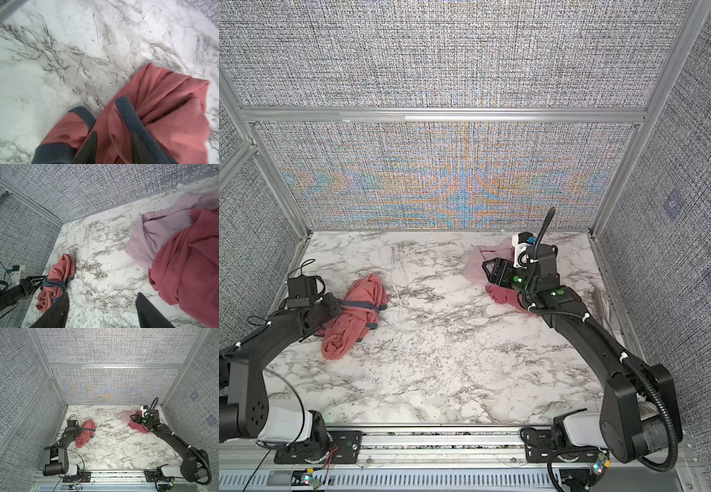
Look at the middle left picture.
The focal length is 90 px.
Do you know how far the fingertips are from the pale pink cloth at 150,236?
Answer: approx. 222 millimeters
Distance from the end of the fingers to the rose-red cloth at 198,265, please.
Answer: approx. 194 millimeters
